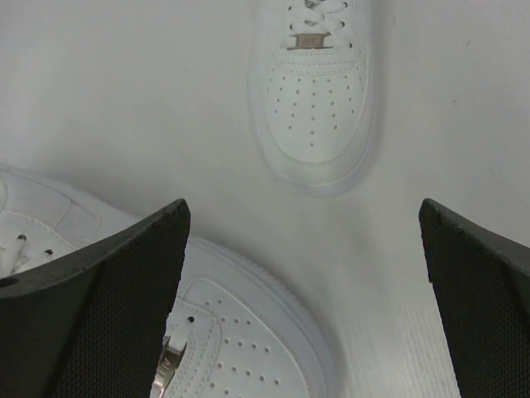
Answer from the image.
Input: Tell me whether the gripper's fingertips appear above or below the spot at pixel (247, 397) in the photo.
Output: above
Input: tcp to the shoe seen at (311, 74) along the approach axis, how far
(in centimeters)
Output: approximately 11.9 cm
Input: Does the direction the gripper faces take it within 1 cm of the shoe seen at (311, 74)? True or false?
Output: false
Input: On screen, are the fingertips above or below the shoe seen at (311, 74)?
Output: below
